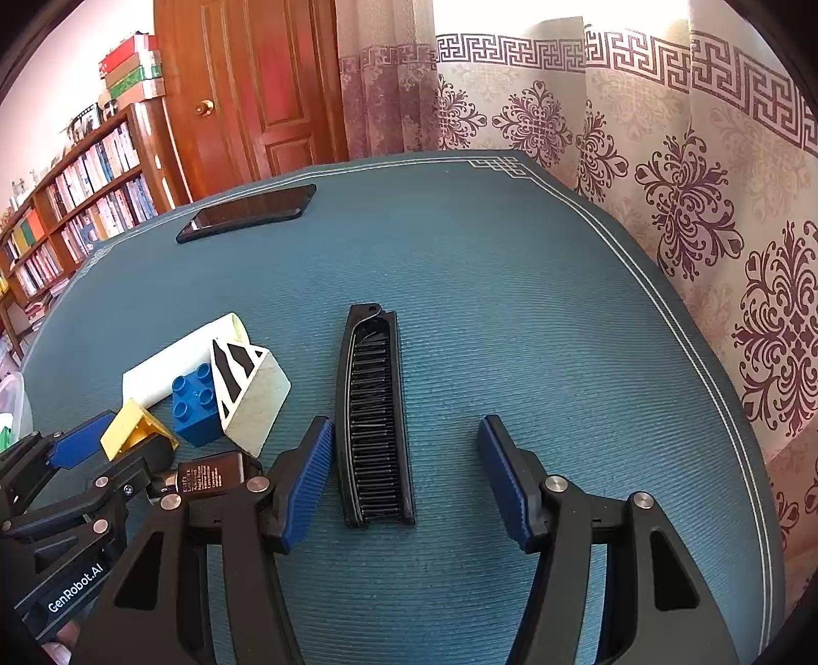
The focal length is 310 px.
distance from the blue brick seen at column 197, row 423 to the black phone seen at column 282, row 204 is roughly 251 mm
The black comb seen at column 370, row 433 measures 27 mm across.
Depth comparison of the blue brick seen at column 197, row 423 and the white tube seen at column 149, row 382: the farther is the white tube.
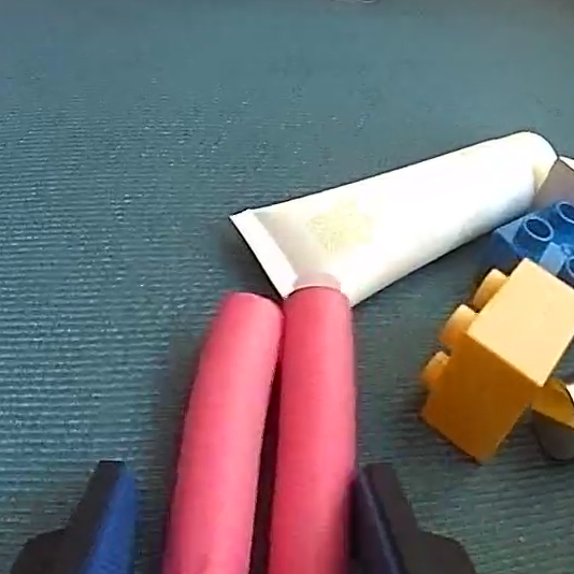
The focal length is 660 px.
The white squeeze tube seen at column 371, row 231 measures 27 mm across.
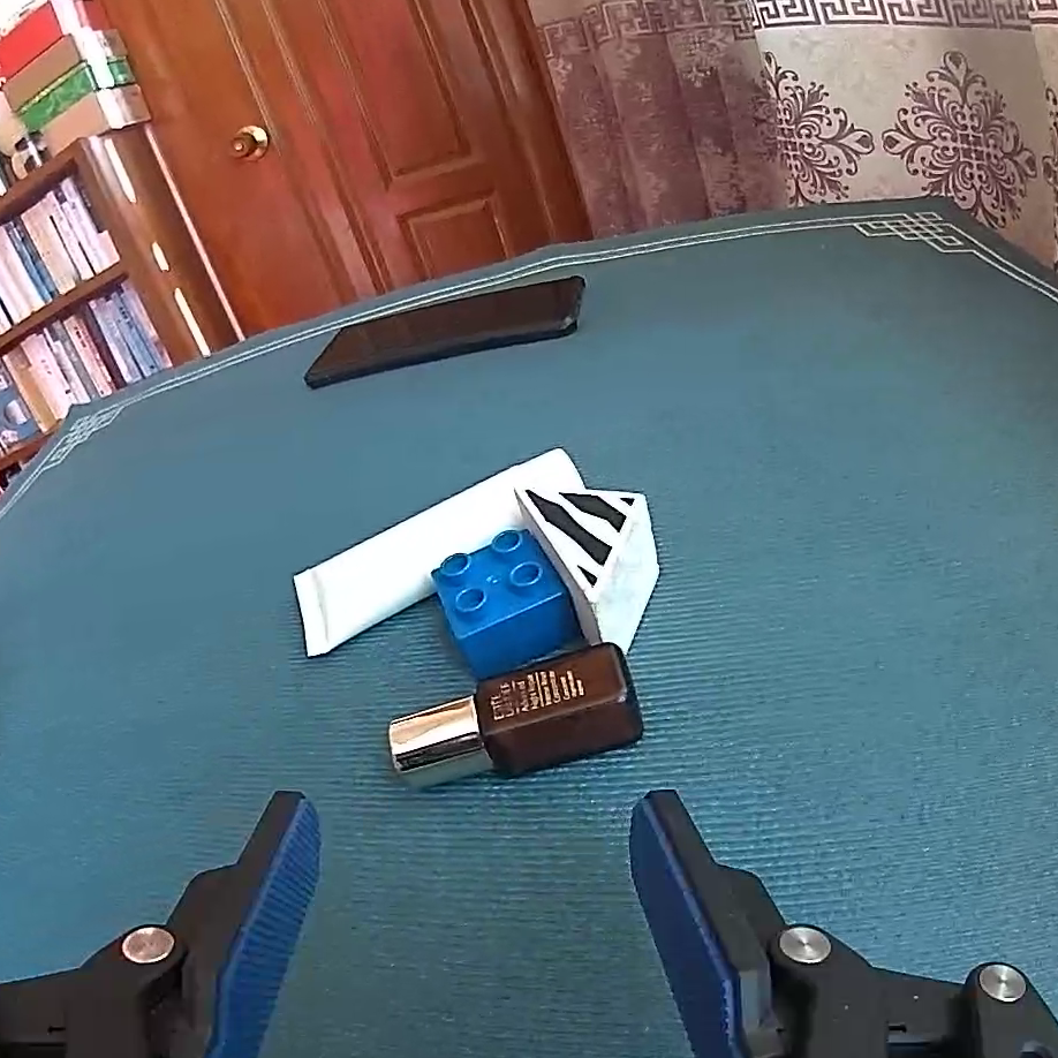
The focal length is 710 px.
The small bottle seen at column 560, row 710 measures 24 mm across.
